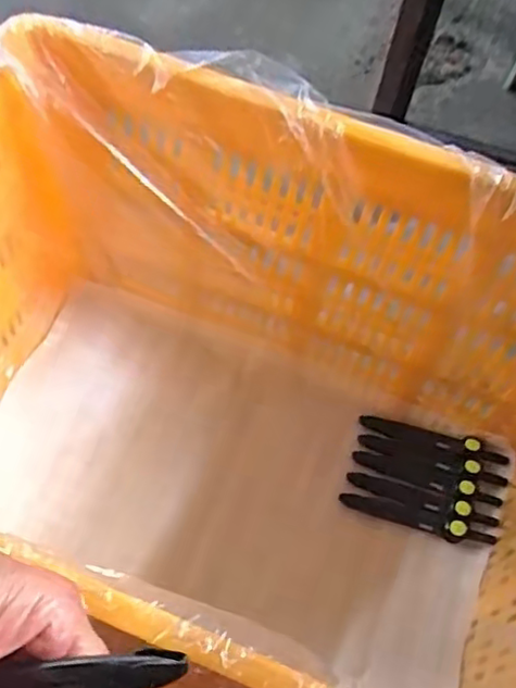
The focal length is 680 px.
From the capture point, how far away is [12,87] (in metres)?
0.482

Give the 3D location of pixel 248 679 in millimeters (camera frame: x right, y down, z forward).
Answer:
(-4, 141, 266)

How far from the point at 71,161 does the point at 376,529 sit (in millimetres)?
379

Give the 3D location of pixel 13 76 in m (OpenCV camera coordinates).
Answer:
(-0.163, -0.168, 0.483)

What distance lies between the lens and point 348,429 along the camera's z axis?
2.062 ft

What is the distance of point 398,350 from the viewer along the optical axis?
0.600 m

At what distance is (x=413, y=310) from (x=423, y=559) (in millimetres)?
204

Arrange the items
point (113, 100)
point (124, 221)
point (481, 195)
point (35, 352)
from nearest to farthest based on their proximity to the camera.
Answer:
point (481, 195) < point (113, 100) < point (124, 221) < point (35, 352)

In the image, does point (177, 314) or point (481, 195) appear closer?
point (481, 195)

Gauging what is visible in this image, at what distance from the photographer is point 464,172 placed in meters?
0.462

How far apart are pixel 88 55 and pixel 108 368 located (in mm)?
243

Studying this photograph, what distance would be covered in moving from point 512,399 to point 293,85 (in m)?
0.295

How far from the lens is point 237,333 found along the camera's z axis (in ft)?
2.131

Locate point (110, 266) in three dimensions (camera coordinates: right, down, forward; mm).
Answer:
(-131, -61, 616)

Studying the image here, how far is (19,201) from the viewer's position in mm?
523

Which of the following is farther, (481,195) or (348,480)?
(348,480)

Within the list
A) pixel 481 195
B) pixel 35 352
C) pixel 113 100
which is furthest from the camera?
pixel 35 352

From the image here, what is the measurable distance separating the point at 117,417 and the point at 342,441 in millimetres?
203

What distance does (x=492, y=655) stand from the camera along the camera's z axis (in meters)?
0.473

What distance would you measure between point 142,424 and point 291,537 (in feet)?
0.542

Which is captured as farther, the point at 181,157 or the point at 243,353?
the point at 243,353

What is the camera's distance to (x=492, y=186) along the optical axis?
45.8cm

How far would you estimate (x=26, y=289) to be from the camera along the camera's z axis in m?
0.583
